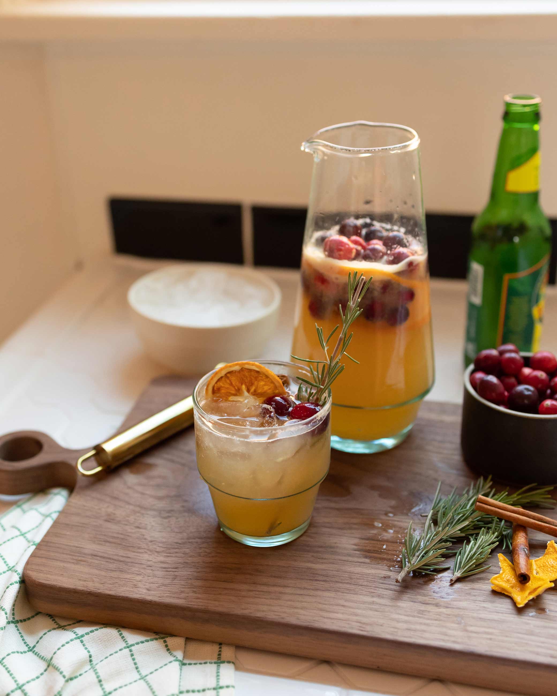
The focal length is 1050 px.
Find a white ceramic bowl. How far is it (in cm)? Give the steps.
Pixel: (204, 314)
Edge pixels: (133, 319), (278, 310)
Size in the image = √((278 - 133)² + (319 - 310)²) = 145 px
Real size ≈ 12.6 cm
Depth = focal length · real size / size in the image = 1050 · 12.6 / 145 = 91.2 cm
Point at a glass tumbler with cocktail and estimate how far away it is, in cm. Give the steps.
Pixel: (268, 437)
Edge pixels: (233, 537), (354, 274)
Size in the image = √((354 - 233)² + (537 - 274)²) = 289 px
Real size ≈ 18.4 cm
Depth = focal length · real size / size in the image = 1050 · 18.4 / 289 = 66.9 cm
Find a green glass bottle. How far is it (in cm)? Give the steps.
Pixel: (510, 241)
Edge pixels: (498, 345), (525, 94)
Size in the image = √((525 - 498)² + (345 - 94)²) = 252 px
Real size ≈ 20.4 cm
Depth = focal length · real size / size in the image = 1050 · 20.4 / 252 = 85.0 cm
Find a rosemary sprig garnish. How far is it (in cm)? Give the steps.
Pixel: (340, 348)
Edge pixels: (309, 400), (363, 277)
Size in the image = √((363 - 309)² + (400 - 277)²) = 134 px
Real size ≈ 8.8 cm
Depth = focal length · real size / size in the image = 1050 · 8.8 / 134 = 69.0 cm
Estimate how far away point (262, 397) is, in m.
0.68
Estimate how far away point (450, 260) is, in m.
1.04
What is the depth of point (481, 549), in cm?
66.4
